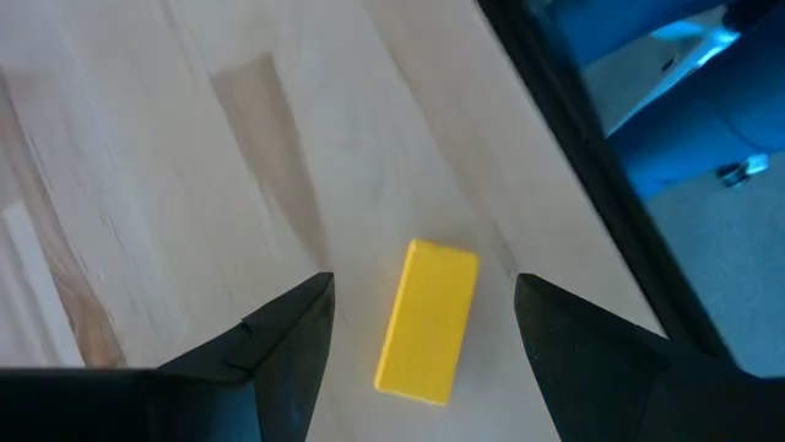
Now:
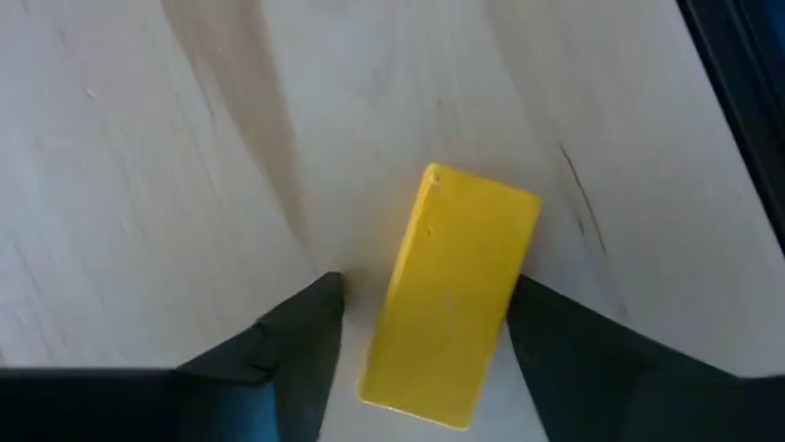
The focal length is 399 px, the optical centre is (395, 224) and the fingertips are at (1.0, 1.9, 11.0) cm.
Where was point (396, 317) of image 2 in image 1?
[397, 333]
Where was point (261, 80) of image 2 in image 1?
[303, 191]
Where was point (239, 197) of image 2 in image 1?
[291, 264]
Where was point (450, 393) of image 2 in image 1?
[433, 380]
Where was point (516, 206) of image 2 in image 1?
[466, 262]
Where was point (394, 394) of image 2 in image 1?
[399, 383]
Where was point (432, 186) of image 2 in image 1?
[414, 252]
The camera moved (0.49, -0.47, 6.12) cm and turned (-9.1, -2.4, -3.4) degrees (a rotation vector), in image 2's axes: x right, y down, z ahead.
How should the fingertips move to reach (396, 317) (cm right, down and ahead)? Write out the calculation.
Match in image 1: (397, 333)
Lens distortion: small
Without the rotation = (397, 333) rotated by (9.1, 2.4, 3.4) degrees = (409, 268)
Shift in y = 268 − 317 = -49 px
Pixels from centre = 268 − 224 = 44 px
Depth = (focal length × move down − pixels from centre × move ahead) ÷ shift = (399 × (-0.47) − 44 × 6.12) ÷ (-49) = (-187.53 − 269.28) ÷ (-49) = -456.81 ÷ (-49) = 9.3 cm
Right of the camera = (x − centre x) × depth ÷ focal length = (396 − 395) × 9.3 ÷ 399 = 0.0 cm
Down from the camera = (y − centre y) × depth ÷ focal length = (317 − 224) × 9.3 ÷ 399 = 2.2 cm
Offset = (right, down, depth) − fingertips = (0.0, 2.2, 9.3) − (1.0, 1.9, 11.0) = (-1.0, 0.3, -1.7) cm
Between the fingers? yes
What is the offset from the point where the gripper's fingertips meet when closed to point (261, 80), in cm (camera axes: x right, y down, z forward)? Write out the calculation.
Match in image 1: (303, 191)
Lens distortion: small
Without the rotation = (303, 191) rotated by (9.1, 2.4, 3.4) degrees = (322, 121)
Shift in x = 322 − 261 = 61 px
Pixels from centre = 322 − 395 = -73 px
Depth = (focal length × move right − pixels from centre × move ahead) ÷ shift = (399 × 0.49 − (-73) × 6.12) ÷ 61 = (195.51 − (-446.76)) ÷ 61 = 642.27 ÷ 61 = 10.5 cm
Right of the camera = (x − centre x) × depth ÷ focal length = (261 − 395) × 10.5 ÷ 399 = -3.5 cm
Down from the camera = (y − centre y) × depth ÷ focal length = (80 − 224) × 10.5 ÷ 399 = -3.8 cm
Offset = (right, down, depth) − fingertips = (-3.5, -3.8, 10.5) − (1.0, 1.9, 11.0) = (-4.5, -5.7, -0.5) cm
Between the fingers? no
